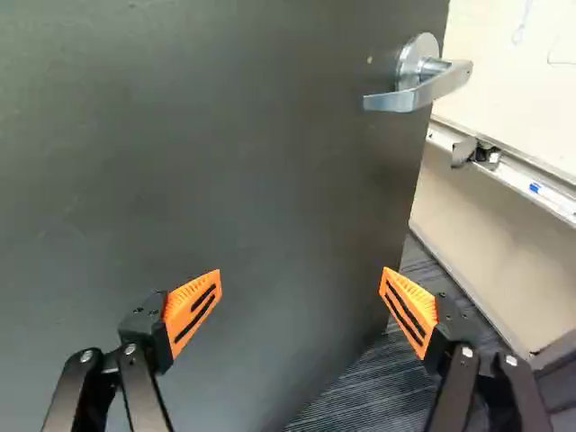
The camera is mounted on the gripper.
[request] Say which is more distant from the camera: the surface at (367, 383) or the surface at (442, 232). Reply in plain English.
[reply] Measured from the camera, the farther of the surface at (367, 383) and the surface at (442, 232) is the surface at (442, 232).
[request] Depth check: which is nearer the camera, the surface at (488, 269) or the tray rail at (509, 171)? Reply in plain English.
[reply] In the comparison between the surface at (488, 269) and the tray rail at (509, 171), the closer to the camera is the tray rail at (509, 171).
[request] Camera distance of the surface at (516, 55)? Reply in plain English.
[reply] In this image, the depth of the surface at (516, 55) is roughly 486 millimeters.
